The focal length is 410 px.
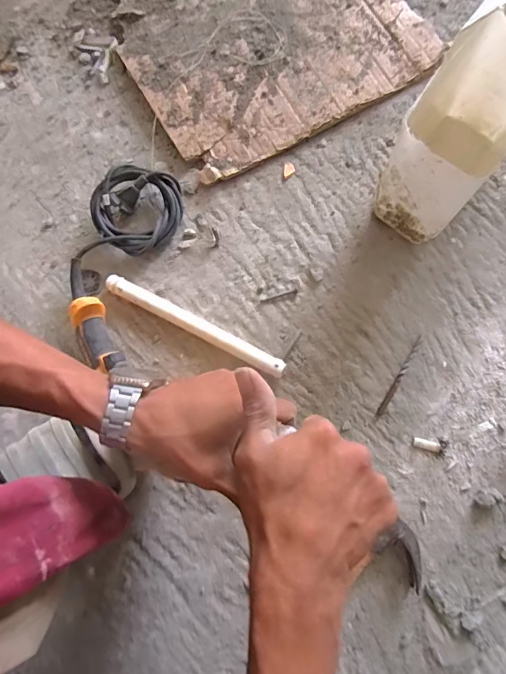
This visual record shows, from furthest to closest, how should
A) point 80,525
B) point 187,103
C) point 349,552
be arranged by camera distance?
point 187,103 → point 80,525 → point 349,552

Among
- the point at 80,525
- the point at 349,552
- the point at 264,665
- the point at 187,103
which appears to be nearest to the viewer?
the point at 264,665

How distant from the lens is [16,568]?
0.776 feet

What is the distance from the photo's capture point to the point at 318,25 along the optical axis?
0.580 meters

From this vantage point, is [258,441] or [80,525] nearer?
[258,441]

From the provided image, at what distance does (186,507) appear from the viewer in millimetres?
479

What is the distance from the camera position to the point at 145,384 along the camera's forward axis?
300mm

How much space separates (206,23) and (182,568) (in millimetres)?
711

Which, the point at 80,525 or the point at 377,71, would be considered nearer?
the point at 80,525

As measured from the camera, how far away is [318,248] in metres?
0.527

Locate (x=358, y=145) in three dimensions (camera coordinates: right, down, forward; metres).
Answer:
(0.149, -0.264, 0.553)

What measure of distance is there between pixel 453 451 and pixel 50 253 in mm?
554

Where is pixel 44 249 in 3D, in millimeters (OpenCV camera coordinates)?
(-260, -111, 544)

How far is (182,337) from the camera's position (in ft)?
1.685

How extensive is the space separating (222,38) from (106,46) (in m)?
0.161

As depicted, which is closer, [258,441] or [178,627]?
[258,441]

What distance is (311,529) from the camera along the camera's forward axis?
22.6 centimetres

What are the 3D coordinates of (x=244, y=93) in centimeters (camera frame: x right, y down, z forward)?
(-0.8, -33.2, 56.1)

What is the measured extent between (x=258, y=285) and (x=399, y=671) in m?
0.462

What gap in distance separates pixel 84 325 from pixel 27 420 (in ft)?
0.473

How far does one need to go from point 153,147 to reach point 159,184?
7.9cm

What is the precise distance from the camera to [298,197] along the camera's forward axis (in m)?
0.542

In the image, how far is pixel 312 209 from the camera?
0.539 metres
